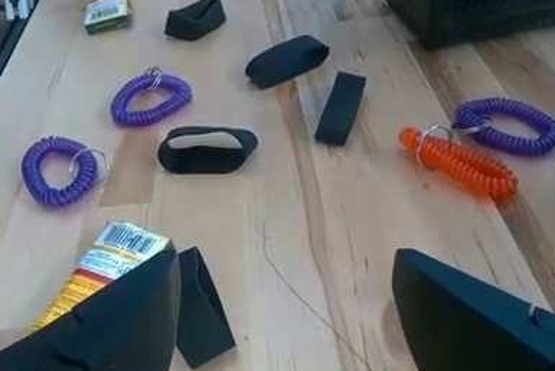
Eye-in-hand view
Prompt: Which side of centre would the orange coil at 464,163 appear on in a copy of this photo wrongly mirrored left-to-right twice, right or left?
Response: right

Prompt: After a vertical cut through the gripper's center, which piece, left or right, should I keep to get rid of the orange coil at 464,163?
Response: left

